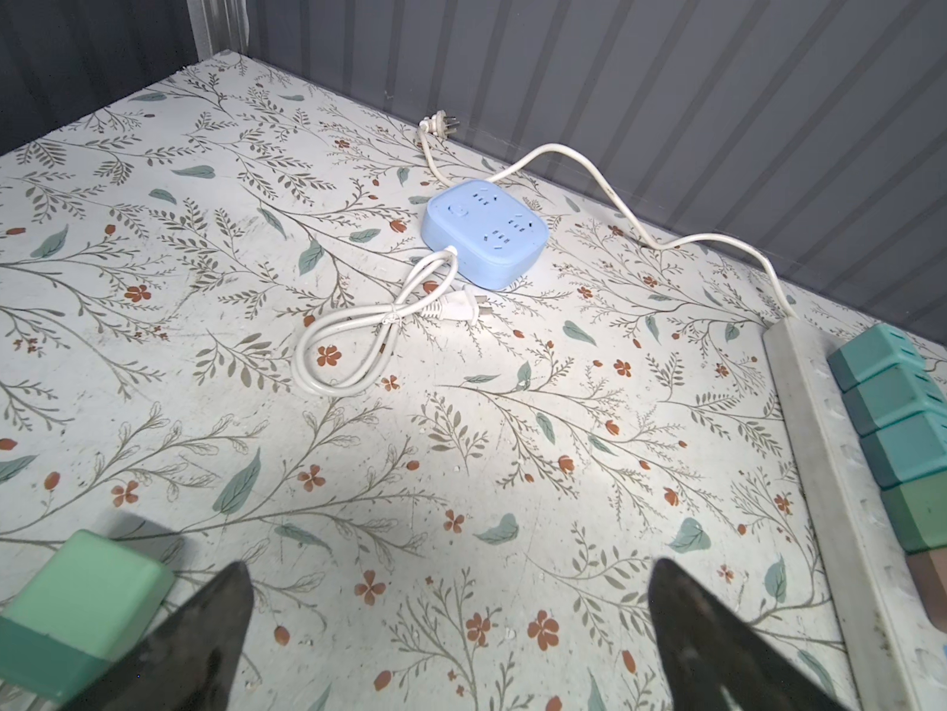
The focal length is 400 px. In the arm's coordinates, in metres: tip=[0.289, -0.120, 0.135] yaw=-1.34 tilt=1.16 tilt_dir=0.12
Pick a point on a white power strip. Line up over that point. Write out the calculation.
White power strip: at (821, 431)
Spot straight below the gripper: (379, 644)
Gap right in the picture ≈ 0.323 m
Gap up in the picture ≈ 0.130 m
Picture right, in the arm's axes = (cos(yaw), sin(yaw)) = (cos(-1.34), sin(-1.34)) = (0.229, -0.973)
Picture up, in the arm's axes = (-sin(yaw), cos(yaw)) = (0.973, 0.229)
Move = gap right × picture right + gap up × picture up = 0.323 × (0.229, -0.973) + 0.130 × (0.973, 0.229) = (0.200, -0.285) m
Target = tip + move = (0.289, -0.120) + (0.200, -0.285) = (0.489, -0.405) m
Length of the move = √(0.200² + (-0.285)²) = 0.348 m
Already lined up (within 0.02 m)? 0.348 ≥ 0.02, so no
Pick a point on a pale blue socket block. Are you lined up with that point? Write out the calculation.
Pale blue socket block: at (486, 239)
Spot straight below the gripper: (379, 644)
Gap right in the picture ≈ 0.058 m
Gap up in the picture ≈ 0.263 m
Picture right, in the arm's axes = (cos(yaw), sin(yaw)) = (cos(-1.34), sin(-1.34)) = (0.229, -0.973)
Picture up, in the arm's axes = (-sin(yaw), cos(yaw)) = (0.973, 0.229)
Move = gap right × picture right + gap up × picture up = 0.058 × (0.229, -0.973) + 0.263 × (0.973, 0.229) = (0.269, 0.004) m
Target = tip + move = (0.289, -0.120) + (0.269, 0.004) = (0.558, -0.116) m
Length of the move = √(0.269² + 0.004²) = 0.269 m
Lined up (within 0.02 m)? 0.269 ≥ 0.02, so no
